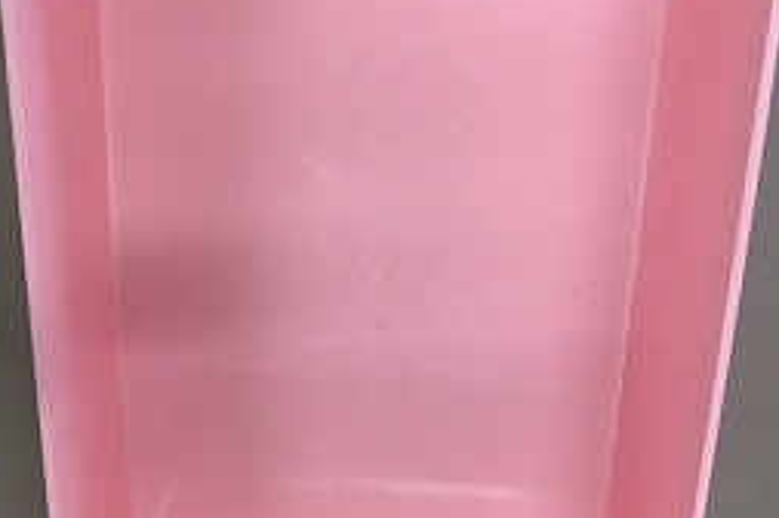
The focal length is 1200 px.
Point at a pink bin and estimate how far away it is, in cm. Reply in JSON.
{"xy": [386, 168], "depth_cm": 48.4}
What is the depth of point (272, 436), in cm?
53.7
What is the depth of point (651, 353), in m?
0.481
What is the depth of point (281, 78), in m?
0.471
